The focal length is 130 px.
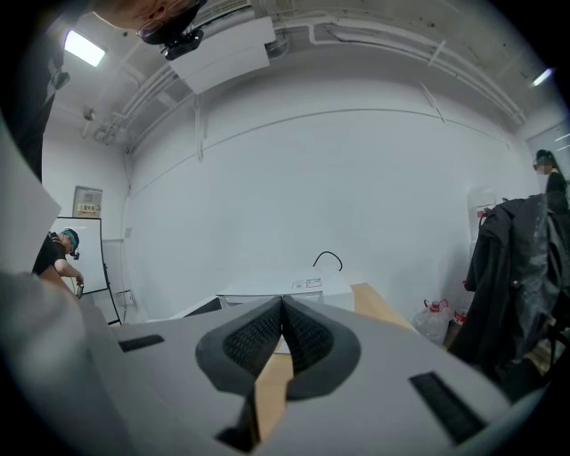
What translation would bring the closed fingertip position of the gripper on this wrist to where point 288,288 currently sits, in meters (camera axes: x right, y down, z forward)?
(0.016, 0.130, 0.286)

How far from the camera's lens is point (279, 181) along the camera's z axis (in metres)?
0.92

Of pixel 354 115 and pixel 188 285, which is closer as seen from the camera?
pixel 354 115

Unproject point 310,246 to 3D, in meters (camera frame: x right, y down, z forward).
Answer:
(0.168, 0.119, 0.884)

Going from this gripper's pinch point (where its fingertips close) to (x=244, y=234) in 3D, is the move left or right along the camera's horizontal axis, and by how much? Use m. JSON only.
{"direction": "left", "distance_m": 0.292}

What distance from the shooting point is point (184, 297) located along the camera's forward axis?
1082 mm

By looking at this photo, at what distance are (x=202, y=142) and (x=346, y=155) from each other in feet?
4.20

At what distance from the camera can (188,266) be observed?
1062 millimetres

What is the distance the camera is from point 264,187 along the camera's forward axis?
36.94 inches

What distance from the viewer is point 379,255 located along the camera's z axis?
2.629 feet

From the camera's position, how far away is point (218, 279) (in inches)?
39.51

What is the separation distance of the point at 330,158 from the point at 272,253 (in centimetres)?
78.7

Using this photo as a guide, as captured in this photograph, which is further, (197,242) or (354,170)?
(197,242)

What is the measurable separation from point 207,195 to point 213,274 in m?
0.67

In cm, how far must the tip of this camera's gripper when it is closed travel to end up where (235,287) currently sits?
41.5

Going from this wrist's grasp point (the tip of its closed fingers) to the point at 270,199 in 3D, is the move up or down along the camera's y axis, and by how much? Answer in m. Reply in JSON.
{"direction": "up", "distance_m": 0.254}

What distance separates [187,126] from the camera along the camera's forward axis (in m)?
1.10

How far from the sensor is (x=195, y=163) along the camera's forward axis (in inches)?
41.55

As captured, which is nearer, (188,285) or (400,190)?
(400,190)

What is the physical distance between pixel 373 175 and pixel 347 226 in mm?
417

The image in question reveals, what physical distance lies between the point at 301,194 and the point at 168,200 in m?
1.33

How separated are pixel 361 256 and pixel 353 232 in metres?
0.17

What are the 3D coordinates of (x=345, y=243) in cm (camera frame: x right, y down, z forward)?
(39.6, 10.1, 84.5)

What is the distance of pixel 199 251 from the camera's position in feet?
3.40

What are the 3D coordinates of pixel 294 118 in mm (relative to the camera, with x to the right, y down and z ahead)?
(73, -877, 901)
